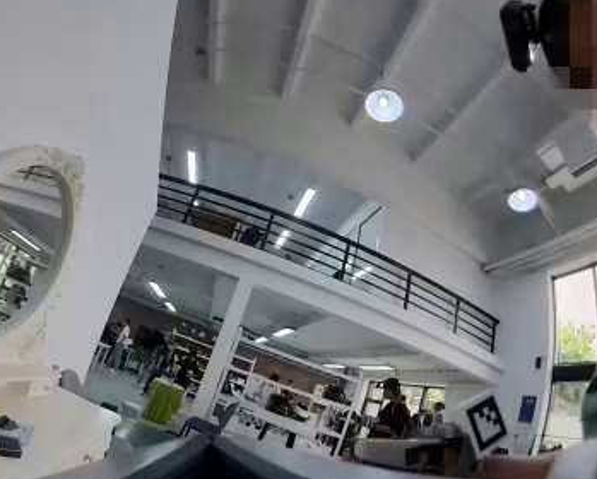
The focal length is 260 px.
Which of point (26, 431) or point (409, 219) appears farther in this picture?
point (409, 219)

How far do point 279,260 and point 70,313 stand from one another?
2.997m

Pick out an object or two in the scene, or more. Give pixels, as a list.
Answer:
- mirror (4, 259)

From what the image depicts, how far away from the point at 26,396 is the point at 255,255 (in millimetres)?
3268

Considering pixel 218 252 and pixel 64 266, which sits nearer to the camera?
pixel 64 266

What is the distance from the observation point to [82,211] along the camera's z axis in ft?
2.647

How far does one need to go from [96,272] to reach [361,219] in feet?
19.027

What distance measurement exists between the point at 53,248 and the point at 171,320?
4.873 m

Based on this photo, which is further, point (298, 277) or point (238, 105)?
point (238, 105)

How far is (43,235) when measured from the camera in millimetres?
643

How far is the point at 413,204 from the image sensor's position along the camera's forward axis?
18.789 feet

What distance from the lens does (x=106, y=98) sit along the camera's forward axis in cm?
80.6

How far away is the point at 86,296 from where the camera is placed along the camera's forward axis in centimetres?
98.1

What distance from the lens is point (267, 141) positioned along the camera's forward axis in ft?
17.203

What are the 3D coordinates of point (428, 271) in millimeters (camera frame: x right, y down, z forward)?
(2628, 529, 5398)

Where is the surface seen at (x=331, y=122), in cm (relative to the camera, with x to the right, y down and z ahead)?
(72.6, -235.3, 552.0)

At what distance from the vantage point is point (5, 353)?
1.423 feet

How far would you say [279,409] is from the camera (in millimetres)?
3180
